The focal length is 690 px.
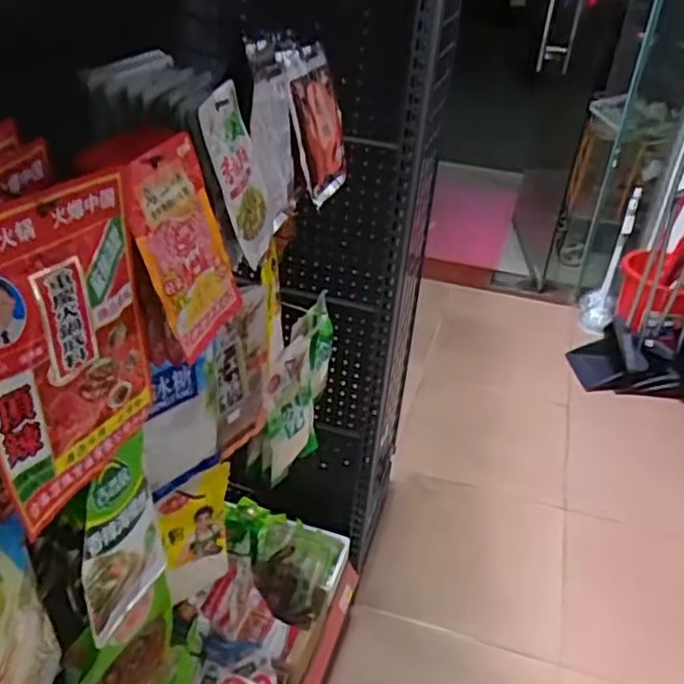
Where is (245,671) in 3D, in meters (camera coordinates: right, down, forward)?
(-0.158, 0.536, 1.117)

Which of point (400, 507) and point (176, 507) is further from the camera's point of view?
point (400, 507)

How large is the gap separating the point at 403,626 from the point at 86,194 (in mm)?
1266

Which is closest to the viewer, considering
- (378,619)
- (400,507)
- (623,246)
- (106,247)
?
(106,247)

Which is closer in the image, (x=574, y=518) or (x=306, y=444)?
(x=306, y=444)

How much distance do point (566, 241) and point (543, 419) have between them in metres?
1.027

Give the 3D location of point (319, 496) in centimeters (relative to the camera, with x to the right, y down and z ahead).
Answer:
(-4.7, 33.3, 148.4)

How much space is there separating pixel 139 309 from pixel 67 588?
25.8cm

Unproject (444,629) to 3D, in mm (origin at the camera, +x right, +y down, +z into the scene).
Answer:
(221, 619, 1480)

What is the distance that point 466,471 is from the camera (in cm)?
185.6

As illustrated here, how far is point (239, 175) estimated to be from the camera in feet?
2.081

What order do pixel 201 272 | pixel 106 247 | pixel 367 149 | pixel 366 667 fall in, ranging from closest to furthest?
pixel 106 247 < pixel 201 272 < pixel 367 149 < pixel 366 667

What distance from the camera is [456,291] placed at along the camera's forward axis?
2468mm

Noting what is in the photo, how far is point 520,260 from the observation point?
8.709 feet

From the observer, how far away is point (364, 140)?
1.059 metres

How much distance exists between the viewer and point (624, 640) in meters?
1.493

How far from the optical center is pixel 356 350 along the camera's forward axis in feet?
4.117

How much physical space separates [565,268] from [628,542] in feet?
4.304

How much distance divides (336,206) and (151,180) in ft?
2.059

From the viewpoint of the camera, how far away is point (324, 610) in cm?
130.9

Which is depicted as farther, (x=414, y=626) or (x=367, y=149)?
(x=414, y=626)

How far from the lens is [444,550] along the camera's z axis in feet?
5.420

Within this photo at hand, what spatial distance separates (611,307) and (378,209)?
1.612 meters
